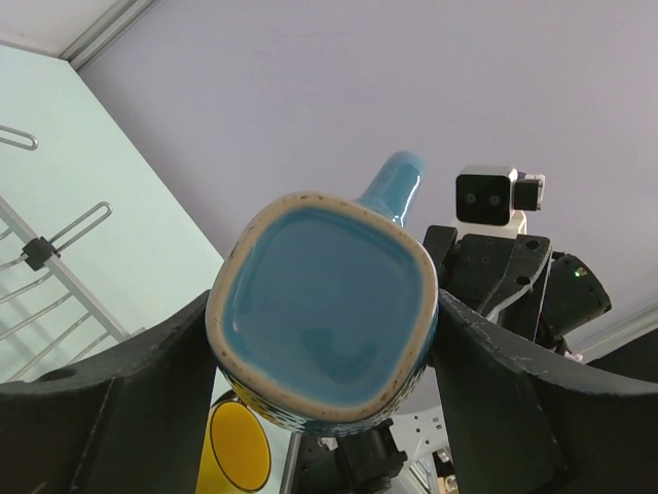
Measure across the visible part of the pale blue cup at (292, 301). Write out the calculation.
Actual span: about 5.5 cm
Edge pixels: (207, 310), (437, 286)
Span in the image = sqrt((437 - 207)^2 + (310 - 286)^2) = 231 px
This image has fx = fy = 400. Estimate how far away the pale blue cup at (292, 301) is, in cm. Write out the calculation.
Depth = focal length * actual span / span in the image = 400 * 5.5 / 231 = 9.5 cm
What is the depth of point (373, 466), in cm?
51.4
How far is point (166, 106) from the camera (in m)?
0.748
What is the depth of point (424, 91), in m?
0.721
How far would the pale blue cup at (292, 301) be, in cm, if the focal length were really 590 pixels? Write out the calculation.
Depth = focal length * actual span / span in the image = 590 * 5.5 / 231 = 14.0 cm
